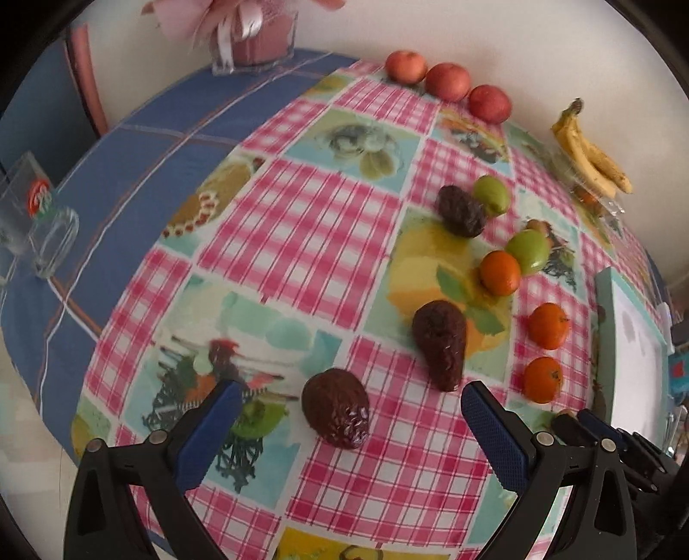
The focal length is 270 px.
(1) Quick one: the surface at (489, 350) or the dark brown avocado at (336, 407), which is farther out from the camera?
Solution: surface at (489, 350)
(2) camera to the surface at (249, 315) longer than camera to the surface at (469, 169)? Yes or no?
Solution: No
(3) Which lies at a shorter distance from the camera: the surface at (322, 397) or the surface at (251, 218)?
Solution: surface at (322, 397)
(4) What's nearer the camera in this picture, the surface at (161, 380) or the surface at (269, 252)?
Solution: surface at (161, 380)
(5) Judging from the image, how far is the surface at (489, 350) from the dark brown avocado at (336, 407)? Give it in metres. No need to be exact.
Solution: 0.12
